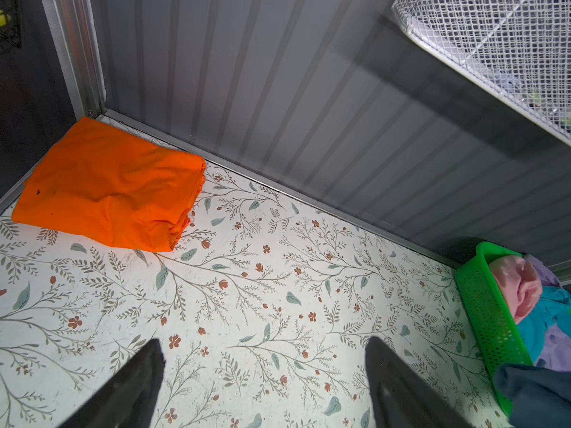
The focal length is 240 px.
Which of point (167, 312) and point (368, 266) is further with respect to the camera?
point (368, 266)

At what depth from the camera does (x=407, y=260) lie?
0.635 m

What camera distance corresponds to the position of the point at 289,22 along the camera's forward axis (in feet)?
1.161

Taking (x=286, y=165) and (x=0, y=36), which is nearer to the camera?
(x=0, y=36)

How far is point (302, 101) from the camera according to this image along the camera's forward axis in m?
0.440

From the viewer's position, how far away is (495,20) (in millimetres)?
235

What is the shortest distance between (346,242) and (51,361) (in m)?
0.531

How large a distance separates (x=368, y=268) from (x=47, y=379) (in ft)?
1.837

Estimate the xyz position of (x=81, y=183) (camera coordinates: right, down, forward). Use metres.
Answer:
(-0.311, -0.044, 0.337)

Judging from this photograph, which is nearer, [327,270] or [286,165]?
[327,270]

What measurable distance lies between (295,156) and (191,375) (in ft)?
1.374

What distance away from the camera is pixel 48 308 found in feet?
0.920

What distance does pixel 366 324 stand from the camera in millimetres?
488

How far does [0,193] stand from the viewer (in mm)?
340

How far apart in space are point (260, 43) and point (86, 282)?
0.422m

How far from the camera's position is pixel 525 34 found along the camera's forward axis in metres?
0.245

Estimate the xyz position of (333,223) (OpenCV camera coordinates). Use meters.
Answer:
(0.110, 0.020, 0.585)
